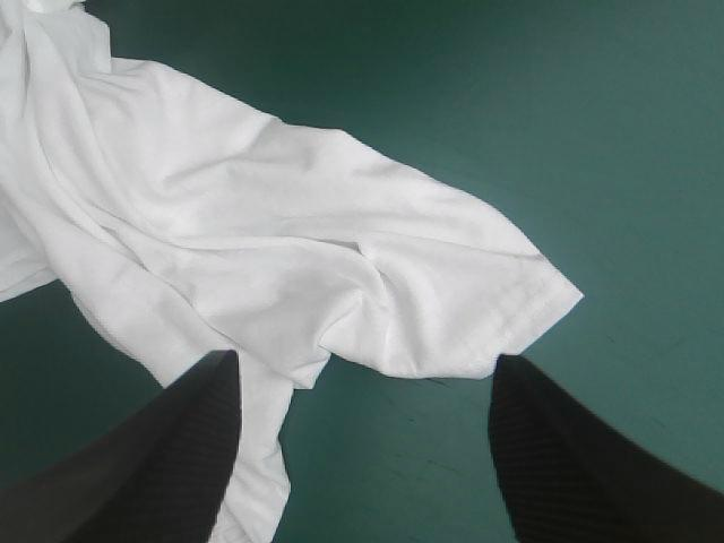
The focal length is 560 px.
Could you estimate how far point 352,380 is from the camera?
1.041 ft

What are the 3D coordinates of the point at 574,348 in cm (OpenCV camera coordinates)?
(12.3, 6.0, 32.3)

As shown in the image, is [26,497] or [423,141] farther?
[423,141]

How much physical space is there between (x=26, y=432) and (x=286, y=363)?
14.6 cm

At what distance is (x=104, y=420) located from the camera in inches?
12.22

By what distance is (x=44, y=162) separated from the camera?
1.036ft

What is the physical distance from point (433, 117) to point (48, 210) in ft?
0.74

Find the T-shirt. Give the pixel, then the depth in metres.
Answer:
(341,260), 0.320 metres

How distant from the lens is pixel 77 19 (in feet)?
1.07

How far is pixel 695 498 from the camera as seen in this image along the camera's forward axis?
0.228ft

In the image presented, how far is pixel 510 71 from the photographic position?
13.16 inches

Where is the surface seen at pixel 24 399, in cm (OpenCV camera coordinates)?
(-18.5, 8.5, 31.0)

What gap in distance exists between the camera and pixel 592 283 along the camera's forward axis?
12.86 inches

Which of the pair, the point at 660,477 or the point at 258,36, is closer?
the point at 660,477

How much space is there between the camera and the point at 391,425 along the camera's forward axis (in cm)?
31.6

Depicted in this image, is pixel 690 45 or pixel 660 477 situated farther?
pixel 690 45

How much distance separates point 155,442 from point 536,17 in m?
0.33

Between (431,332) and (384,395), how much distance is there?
0.147 feet
